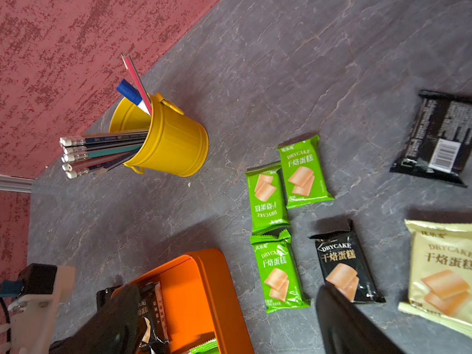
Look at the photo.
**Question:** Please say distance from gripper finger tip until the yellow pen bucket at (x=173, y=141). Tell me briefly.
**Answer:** About 23cm from the yellow pen bucket at (x=173, y=141).

